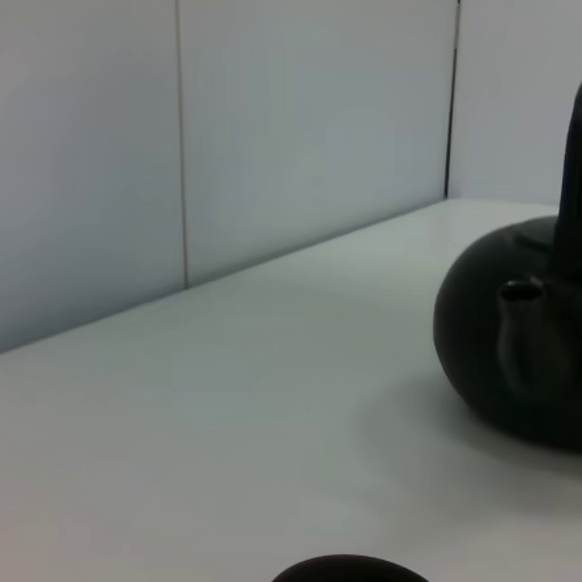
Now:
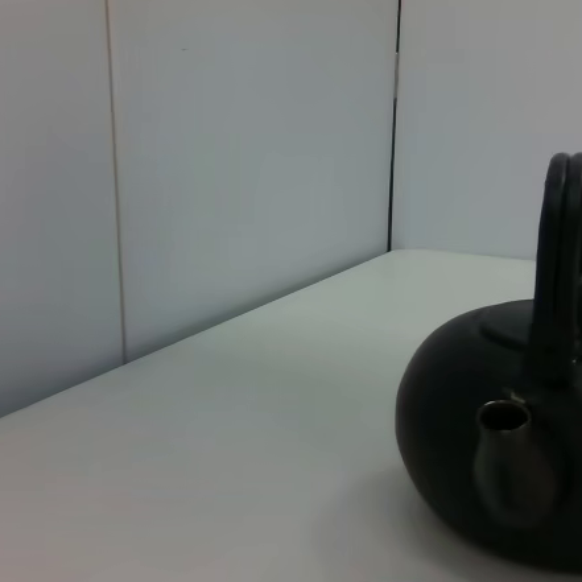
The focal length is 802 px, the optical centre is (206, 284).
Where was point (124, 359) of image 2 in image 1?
[186, 285]
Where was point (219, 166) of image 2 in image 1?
[280, 109]
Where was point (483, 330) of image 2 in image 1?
[516, 237]
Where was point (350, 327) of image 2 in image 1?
[401, 263]
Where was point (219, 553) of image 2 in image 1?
[271, 432]
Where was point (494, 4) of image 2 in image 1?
out of view
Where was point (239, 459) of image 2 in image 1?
[291, 365]
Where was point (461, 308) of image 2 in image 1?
hidden
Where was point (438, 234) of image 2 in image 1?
[495, 183]
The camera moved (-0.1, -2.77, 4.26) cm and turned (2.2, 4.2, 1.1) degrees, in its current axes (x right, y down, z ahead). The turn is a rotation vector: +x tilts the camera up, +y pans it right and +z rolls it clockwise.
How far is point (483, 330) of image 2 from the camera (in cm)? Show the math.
Match in image 1: (516, 237)
Lens distortion: small
Corrected for the turn = (516, 237) rotated by (-2.2, -4.2, -1.1) degrees = (449, 263)
Disparity in y = 263 - 330 = -67 px
Pixels from centre = 263 - 284 = -21 px
Depth = (focal length * move down - pixels from centre * move ahead) / disparity = (802 * (-2.77) - (-21) * 4.26) / (-67) = (-2221.54 - (-89.46)) / (-67) = -2132.08 / (-67) = 31.8 cm
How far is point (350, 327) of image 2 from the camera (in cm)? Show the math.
Match in image 1: (401, 263)
Lens distortion: small
Corrected for the turn = (401, 263) rotated by (-2.2, -4.2, -1.1) degrees = (340, 291)
Disparity in y = 291 - 327 = -36 px
Pixels from centre = 291 - 284 = 7 px
Depth = (focal length * move down - pixels from centre * move ahead) / disparity = (802 * (-2.77) - 7 * 4.26) / (-36) = (-2221.54 - 29.82) / (-36) = -2251.36 / (-36) = 62.5 cm
